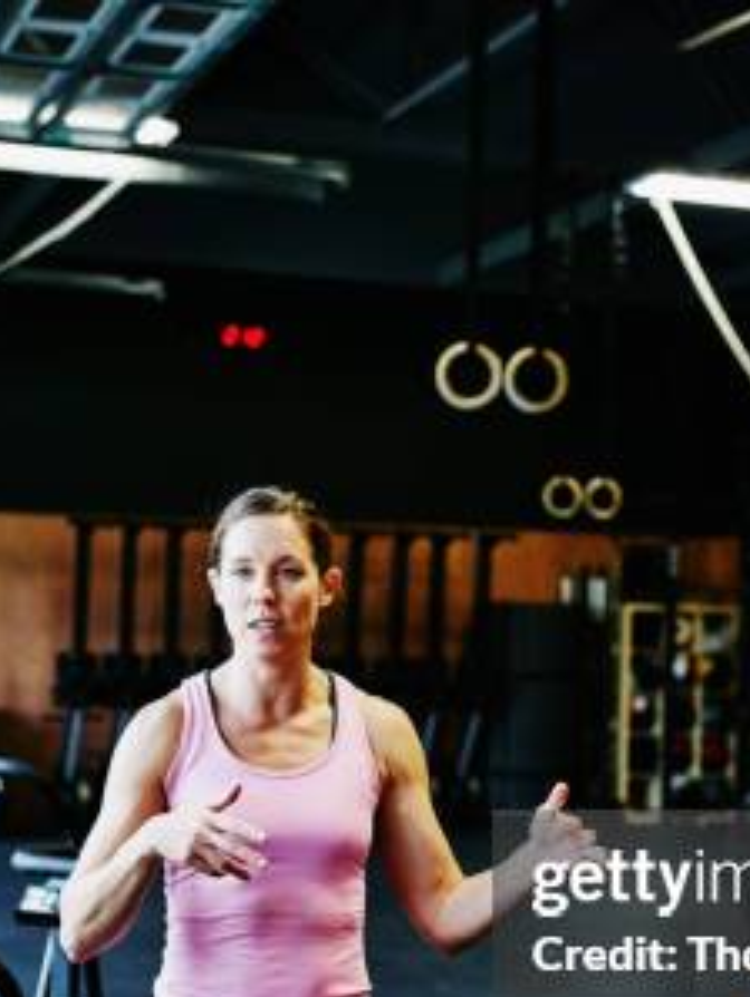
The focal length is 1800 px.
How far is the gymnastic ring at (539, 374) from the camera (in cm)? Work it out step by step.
Edge pixels: (535, 346), (535, 415)
Real span ≈ 20.9 cm
Span in the image = 415 − 346 = 69 px
Distance from the camera = focal length × real span ÷ span in the image = 1800 × 20.9 ÷ 69 = 545.2 cm
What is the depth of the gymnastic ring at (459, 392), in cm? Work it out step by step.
Edge pixels: (467, 340), (467, 411)
Real span ≈ 21.9 cm
Span in the image = 411 − 340 = 71 px
Distance from the camera = focal length × real span ÷ span in the image = 1800 × 21.9 ÷ 71 = 555.2 cm
